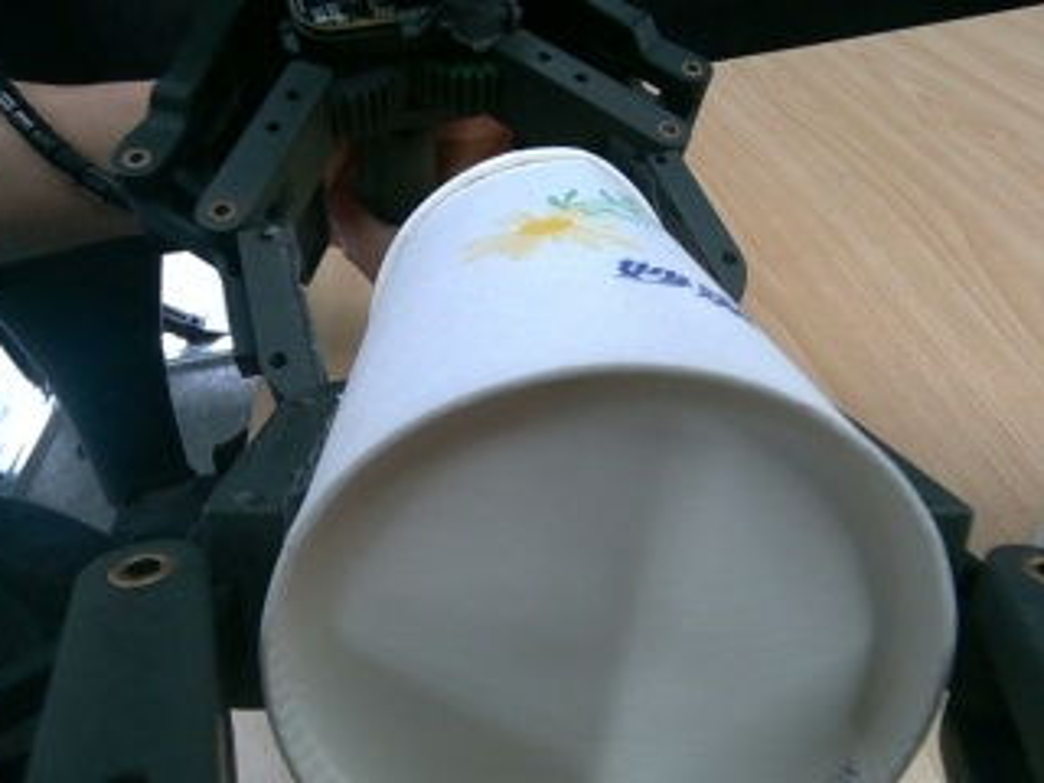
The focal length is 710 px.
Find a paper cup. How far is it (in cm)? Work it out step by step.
Location: (614, 585)
Edges: (321, 466), (889, 466)
Span in pixels = 889 - 321 = 568 px
Actual span ≈ 5.0 cm
Distance = focal length · actual span / span in pixels = 710 · 5.0 / 568 = 6.2 cm
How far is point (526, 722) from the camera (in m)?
0.069
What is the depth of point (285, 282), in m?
0.121
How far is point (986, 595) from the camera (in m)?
0.067
